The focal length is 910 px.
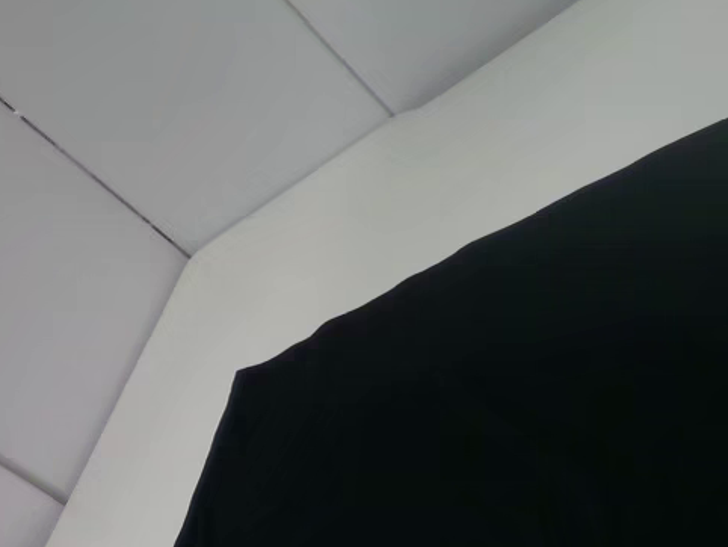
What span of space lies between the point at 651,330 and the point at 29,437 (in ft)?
2.54

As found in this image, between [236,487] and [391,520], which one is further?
[236,487]

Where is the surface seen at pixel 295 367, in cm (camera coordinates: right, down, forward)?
(-6.1, 8.4, 81.0)

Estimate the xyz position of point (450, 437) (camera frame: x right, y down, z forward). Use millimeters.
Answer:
(55, 103, 574)

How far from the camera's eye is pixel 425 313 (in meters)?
0.70

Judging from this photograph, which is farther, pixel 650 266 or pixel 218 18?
pixel 218 18

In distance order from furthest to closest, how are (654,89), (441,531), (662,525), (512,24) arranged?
(512,24), (654,89), (441,531), (662,525)

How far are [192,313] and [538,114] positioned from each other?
0.54 meters

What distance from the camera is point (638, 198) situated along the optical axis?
59.4 centimetres

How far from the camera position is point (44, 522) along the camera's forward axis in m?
1.01

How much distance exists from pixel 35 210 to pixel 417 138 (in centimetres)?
50.6

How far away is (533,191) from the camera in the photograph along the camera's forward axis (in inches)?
27.83

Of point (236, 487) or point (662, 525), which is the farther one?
point (236, 487)

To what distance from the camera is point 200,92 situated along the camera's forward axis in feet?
3.54

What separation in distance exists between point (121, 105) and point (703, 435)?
0.87 meters

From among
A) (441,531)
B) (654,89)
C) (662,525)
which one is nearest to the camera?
(662,525)

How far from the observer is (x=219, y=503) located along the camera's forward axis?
0.74 meters

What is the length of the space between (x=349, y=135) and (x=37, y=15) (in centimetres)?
37.6

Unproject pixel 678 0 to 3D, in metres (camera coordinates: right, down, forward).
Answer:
(0.248, -0.215, 0.734)

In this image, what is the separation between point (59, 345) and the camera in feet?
3.63

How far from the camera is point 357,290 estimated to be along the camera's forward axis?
82.3 cm

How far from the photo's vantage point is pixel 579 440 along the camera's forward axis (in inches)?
19.32

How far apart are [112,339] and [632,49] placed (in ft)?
2.40
